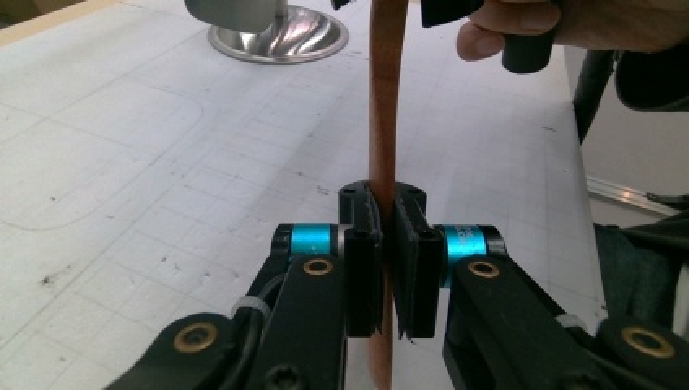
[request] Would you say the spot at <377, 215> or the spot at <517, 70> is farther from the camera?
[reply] the spot at <517, 70>
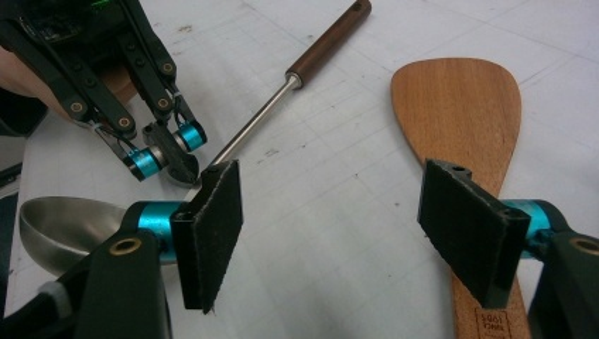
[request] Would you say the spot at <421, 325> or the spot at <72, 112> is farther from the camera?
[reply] the spot at <72, 112>
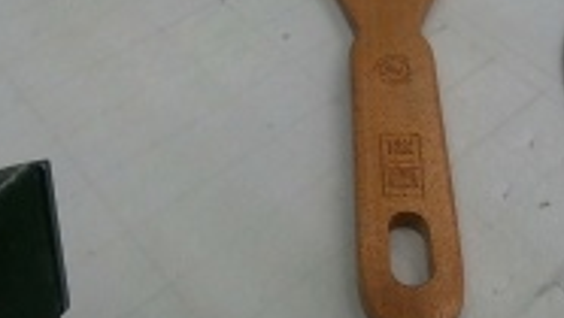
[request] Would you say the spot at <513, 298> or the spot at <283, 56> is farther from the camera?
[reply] the spot at <283, 56>
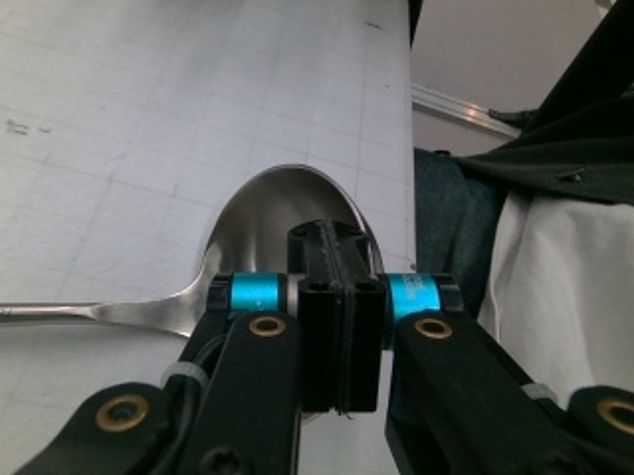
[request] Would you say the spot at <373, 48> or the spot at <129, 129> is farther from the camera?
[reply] the spot at <373, 48>
